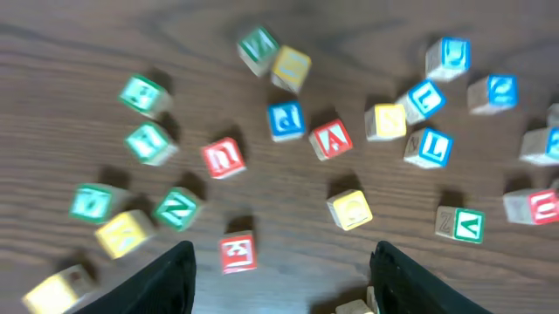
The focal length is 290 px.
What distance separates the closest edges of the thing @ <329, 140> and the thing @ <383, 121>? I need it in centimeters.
2.5 cm
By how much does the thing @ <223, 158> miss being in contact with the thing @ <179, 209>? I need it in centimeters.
2.3 cm
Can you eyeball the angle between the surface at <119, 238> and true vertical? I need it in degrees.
88 degrees
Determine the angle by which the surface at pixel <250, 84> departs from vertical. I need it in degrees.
90 degrees
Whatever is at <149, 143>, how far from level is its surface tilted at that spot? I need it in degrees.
1 degree
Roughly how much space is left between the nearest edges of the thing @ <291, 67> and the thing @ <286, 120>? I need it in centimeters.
1.2 cm
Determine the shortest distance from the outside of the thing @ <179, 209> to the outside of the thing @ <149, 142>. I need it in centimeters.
3.0 cm
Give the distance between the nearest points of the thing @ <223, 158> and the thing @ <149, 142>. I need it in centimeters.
2.7 cm
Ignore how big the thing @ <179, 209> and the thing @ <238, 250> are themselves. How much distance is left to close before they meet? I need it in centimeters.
3.0 cm
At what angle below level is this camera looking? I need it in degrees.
83 degrees
